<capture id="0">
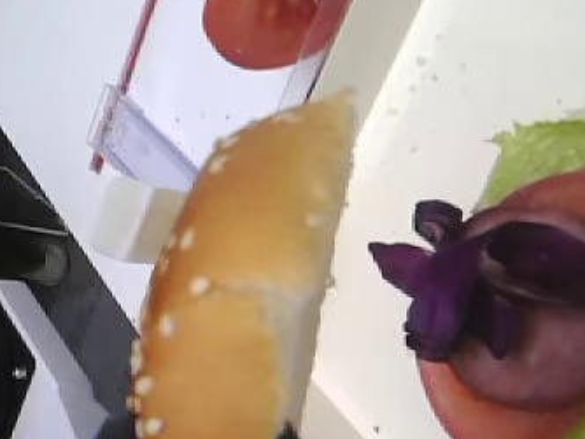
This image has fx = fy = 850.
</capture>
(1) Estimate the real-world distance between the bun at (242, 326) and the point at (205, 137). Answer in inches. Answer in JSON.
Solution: {"result_in": 13.2}
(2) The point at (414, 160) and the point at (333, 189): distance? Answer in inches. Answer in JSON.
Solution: {"result_in": 8.4}
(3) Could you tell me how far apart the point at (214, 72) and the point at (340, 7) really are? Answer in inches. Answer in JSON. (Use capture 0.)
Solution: {"result_in": 4.6}
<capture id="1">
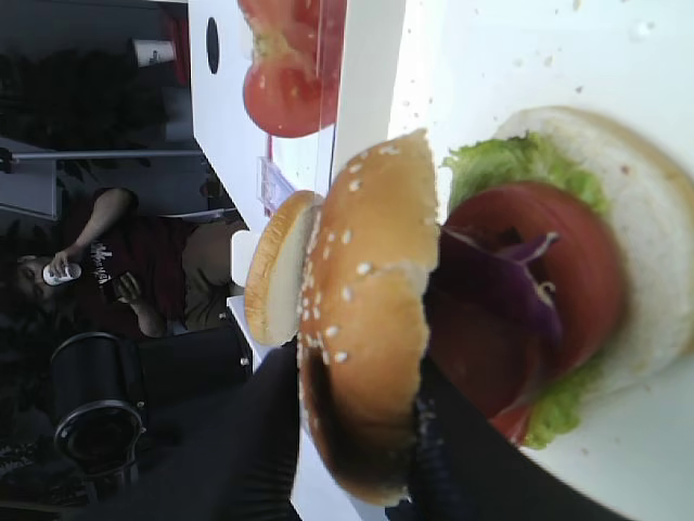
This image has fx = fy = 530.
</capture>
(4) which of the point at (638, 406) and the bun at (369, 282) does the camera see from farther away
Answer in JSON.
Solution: {"result": "point at (638, 406)"}
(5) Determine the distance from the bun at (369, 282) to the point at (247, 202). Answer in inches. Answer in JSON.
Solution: {"result_in": 17.4}
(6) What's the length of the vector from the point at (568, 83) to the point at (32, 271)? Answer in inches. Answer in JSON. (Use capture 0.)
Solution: {"result_in": 69.3}
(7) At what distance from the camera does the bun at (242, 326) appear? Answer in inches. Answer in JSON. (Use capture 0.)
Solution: {"result_in": 3.7}
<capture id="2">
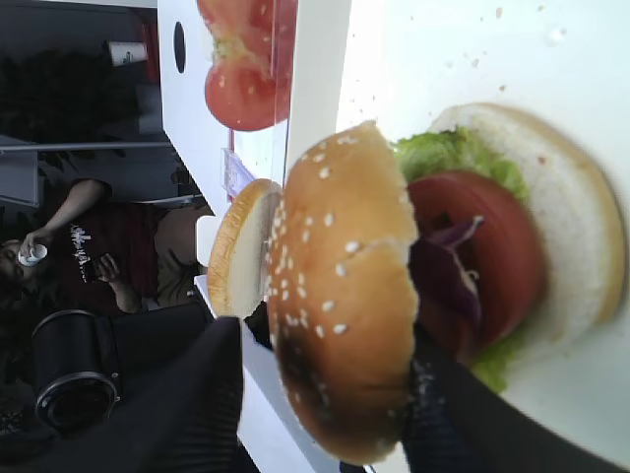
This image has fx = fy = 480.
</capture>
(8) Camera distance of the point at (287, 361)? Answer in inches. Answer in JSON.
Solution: {"result_in": 4.3}
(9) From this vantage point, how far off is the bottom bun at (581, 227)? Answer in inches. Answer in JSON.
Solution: {"result_in": 4.8}
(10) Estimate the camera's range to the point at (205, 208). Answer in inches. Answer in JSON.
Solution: {"result_in": 66.0}
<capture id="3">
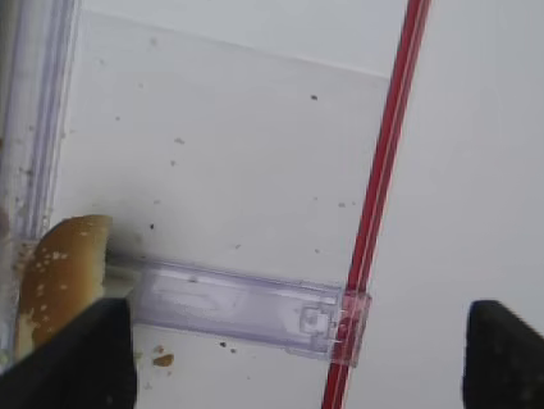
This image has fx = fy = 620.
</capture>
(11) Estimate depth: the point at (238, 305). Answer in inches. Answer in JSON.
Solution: {"result_in": 12.7}
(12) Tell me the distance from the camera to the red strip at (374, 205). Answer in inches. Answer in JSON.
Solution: {"result_in": 12.3}
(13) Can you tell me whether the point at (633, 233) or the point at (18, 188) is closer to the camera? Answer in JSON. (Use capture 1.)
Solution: {"result": "point at (633, 233)"}
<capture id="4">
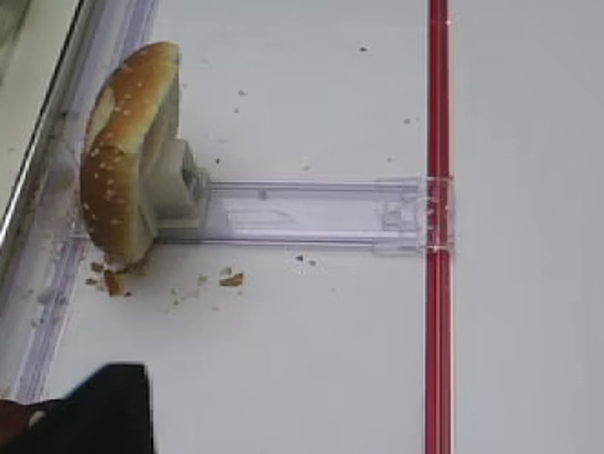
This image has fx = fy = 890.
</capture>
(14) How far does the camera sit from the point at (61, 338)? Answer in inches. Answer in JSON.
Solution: {"result_in": 15.4}
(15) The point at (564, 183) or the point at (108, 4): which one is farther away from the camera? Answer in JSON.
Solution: {"result": "point at (108, 4)"}
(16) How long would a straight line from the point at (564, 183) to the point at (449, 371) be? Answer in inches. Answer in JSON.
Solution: {"result_in": 4.4}
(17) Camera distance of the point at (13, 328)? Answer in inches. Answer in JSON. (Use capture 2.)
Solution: {"result_in": 112.0}
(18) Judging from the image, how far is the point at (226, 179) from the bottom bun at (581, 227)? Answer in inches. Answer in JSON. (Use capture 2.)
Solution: {"result_in": 14.0}
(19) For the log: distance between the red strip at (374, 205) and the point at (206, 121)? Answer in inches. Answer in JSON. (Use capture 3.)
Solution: {"result_in": 3.7}
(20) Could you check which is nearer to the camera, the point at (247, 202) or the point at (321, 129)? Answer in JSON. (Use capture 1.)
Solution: {"result": "point at (321, 129)"}
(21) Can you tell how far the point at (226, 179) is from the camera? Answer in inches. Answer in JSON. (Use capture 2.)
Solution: {"result_in": 17.3}
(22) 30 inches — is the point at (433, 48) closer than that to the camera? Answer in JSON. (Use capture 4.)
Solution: {"result": true}
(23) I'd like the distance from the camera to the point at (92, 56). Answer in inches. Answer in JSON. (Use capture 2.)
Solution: {"result_in": 105.7}
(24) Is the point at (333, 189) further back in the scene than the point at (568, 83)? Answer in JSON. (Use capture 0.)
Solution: {"result": false}
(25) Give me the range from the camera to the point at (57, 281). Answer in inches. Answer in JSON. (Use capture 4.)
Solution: {"result_in": 16.0}
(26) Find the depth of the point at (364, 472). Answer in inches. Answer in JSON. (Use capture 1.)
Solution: {"result_in": 4.0}
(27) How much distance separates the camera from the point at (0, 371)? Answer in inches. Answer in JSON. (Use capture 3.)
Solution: {"result_in": 13.0}
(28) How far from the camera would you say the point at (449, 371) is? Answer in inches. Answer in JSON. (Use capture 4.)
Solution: {"result_in": 14.3}
